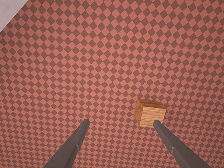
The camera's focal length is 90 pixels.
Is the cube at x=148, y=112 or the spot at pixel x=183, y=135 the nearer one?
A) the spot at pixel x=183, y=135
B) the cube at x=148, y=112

B)

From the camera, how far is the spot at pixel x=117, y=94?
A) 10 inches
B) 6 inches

A)

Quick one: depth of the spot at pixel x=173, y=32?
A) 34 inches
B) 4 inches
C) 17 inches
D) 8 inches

D)

